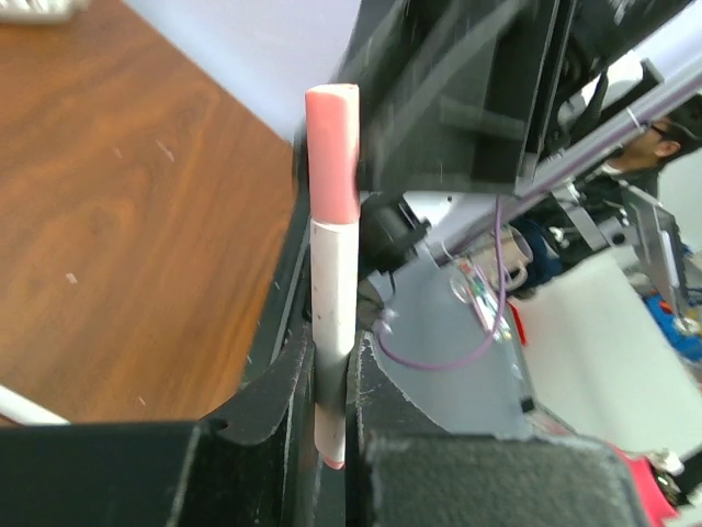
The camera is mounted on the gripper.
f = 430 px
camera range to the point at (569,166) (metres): 0.74
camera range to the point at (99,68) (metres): 0.48
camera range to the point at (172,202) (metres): 0.45
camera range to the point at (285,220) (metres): 0.59
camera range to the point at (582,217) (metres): 0.80
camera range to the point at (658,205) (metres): 0.60
